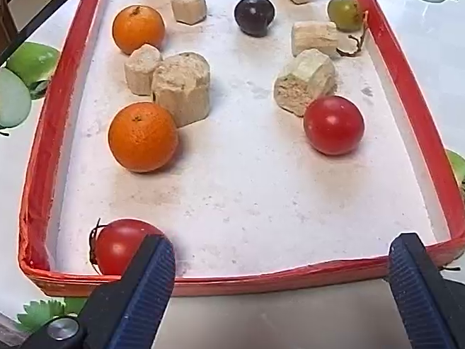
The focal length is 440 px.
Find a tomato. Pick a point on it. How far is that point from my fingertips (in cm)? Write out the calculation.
Where the fingertips would meet: at (279, 242), depth ≈ 13.1 cm
Tomato: at (331, 120), depth ≈ 22.1 cm
Forward = object depth − fingertip depth = 22.1 − 13.1 = 9.0 cm
Right of the fingertips ≈ 2.6 cm
Down from the fingertips ≈ -3.9 cm
Distance = √(forward² + right² + down²) = √(9.0² + 2.6² + (-3.9)²) = 10.1 cm
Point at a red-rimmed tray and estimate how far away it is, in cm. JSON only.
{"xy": [253, 209], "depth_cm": 21.4}
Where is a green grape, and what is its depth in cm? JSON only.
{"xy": [343, 8], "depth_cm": 30.0}
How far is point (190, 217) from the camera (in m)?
0.208
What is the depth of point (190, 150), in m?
0.234
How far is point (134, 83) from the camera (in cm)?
24.7
